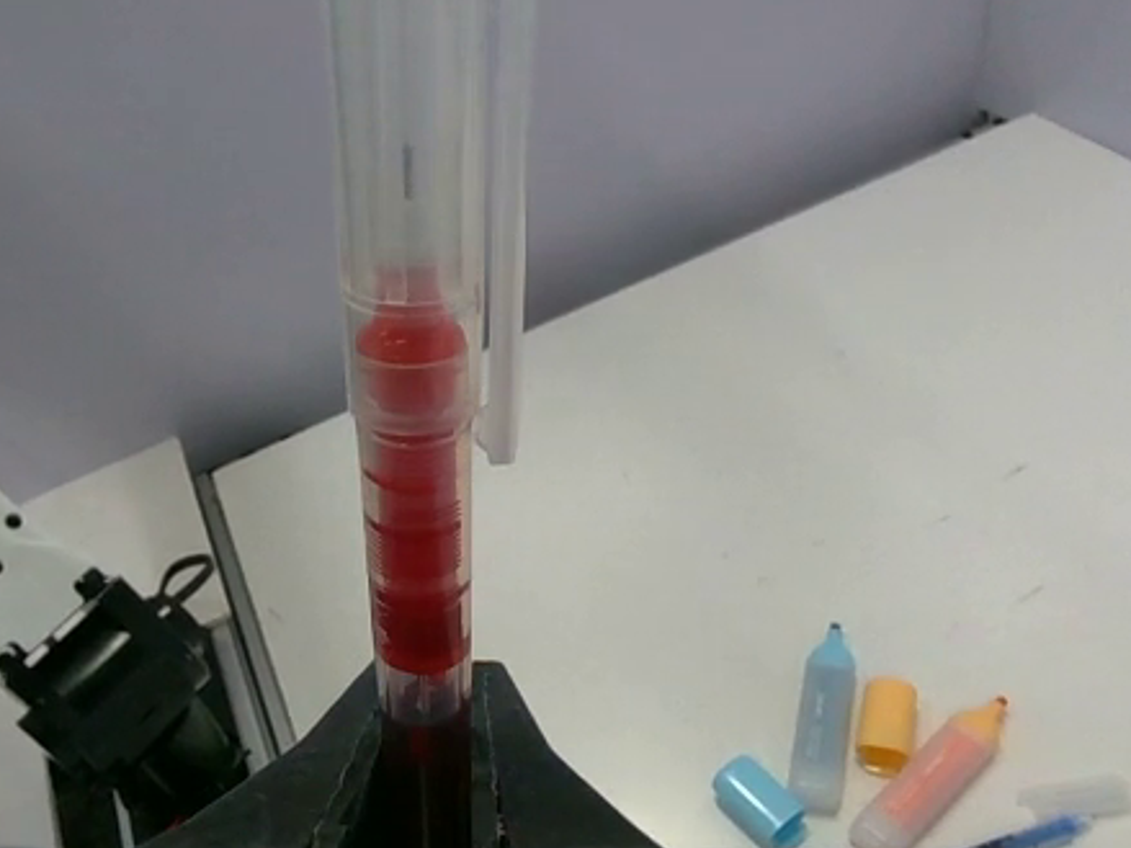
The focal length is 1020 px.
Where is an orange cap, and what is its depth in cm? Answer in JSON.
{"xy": [884, 735], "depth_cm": 46.6}
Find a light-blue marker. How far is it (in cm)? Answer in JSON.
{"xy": [828, 676], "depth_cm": 49.7}
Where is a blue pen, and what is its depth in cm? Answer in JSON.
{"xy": [1062, 831], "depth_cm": 43.3}
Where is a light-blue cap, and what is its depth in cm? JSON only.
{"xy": [753, 800], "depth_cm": 46.0}
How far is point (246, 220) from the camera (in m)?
0.664
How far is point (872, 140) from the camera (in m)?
0.819
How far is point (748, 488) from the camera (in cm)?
60.3
